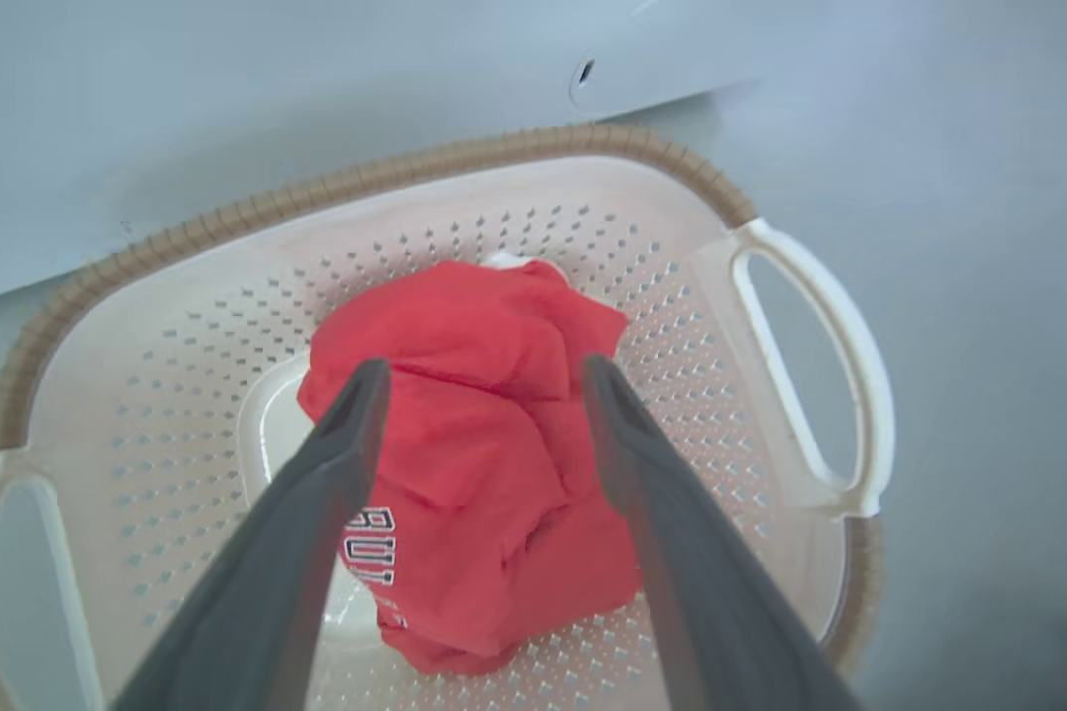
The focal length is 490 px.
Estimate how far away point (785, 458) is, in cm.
21.0
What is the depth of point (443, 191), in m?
0.20
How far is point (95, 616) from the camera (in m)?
0.17
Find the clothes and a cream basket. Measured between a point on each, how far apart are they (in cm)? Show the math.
Clothes: at (469, 434), depth ≈ 21.7 cm
Cream basket: at (165, 346), depth ≈ 21.7 cm
Difference across the image ≈ 14.2 cm
Depth difference = 21.7 - 21.7 = 0.0 cm
Distance = √(difference across the image² + depth difference²) = √(14.2² + 0.0²) = 14.2 cm
